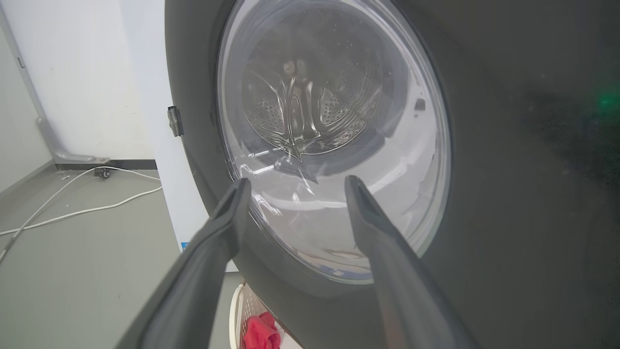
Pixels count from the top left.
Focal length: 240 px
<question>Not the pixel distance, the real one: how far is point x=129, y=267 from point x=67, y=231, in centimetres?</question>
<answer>30.5 cm</answer>
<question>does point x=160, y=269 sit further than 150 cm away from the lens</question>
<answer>nope</answer>
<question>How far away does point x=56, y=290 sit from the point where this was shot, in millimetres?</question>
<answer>567 mm</answer>
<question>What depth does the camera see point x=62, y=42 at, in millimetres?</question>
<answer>769 mm</answer>
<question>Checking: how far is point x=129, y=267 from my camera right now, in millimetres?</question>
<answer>646 mm</answer>
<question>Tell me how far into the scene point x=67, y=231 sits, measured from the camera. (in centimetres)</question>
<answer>73.4 cm</answer>
